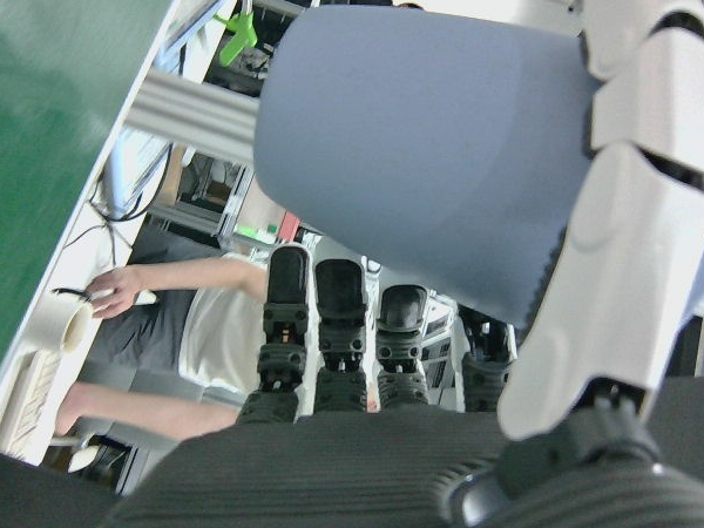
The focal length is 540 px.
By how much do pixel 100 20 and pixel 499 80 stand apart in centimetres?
25.1

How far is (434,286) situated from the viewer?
0.574 feet

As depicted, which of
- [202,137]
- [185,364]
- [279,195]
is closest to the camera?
[279,195]

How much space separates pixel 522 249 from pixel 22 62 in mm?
234

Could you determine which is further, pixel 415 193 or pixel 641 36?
pixel 415 193

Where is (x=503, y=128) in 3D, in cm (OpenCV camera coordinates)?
(3.3, -3.0, 12.0)

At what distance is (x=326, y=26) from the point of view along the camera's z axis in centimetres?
17.5

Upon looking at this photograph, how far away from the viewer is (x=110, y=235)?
42.57 inches

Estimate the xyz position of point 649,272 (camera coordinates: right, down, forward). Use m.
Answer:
(0.045, 0.001, 0.082)

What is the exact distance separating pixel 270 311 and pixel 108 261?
3.336 ft

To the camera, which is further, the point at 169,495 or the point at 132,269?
the point at 132,269

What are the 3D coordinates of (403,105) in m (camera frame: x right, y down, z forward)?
(0.015, -0.046, 0.158)

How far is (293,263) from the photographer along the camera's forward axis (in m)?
0.21

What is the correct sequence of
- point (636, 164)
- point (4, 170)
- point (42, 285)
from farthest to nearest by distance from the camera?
point (42, 285) → point (4, 170) → point (636, 164)

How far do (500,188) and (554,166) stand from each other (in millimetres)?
12

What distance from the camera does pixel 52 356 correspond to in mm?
955

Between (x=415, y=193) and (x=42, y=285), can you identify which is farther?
(x=42, y=285)

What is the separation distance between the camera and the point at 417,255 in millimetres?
173

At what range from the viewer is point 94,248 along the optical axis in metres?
1.02

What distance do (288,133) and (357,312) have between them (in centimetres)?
7.3

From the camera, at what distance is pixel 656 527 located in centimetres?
7.1

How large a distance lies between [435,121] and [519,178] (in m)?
0.03

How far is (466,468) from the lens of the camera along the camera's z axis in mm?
102
